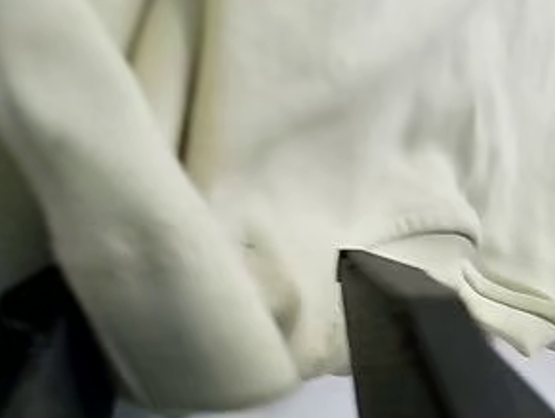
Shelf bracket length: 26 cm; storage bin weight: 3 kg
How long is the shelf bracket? 26 cm
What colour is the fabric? pale off-white
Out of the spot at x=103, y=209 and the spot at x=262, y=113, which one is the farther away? The spot at x=262, y=113
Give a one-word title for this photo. Garment
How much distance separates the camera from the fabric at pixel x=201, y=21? 0.080m
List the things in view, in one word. clothing
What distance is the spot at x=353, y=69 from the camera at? 0.105m
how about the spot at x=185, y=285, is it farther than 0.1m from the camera No
